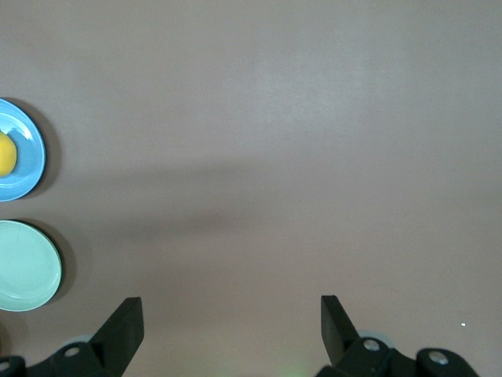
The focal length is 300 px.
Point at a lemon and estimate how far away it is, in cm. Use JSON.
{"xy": [5, 155], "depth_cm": 54.7}
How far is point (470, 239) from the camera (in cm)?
61.5
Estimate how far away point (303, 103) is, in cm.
56.8
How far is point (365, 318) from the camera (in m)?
0.65
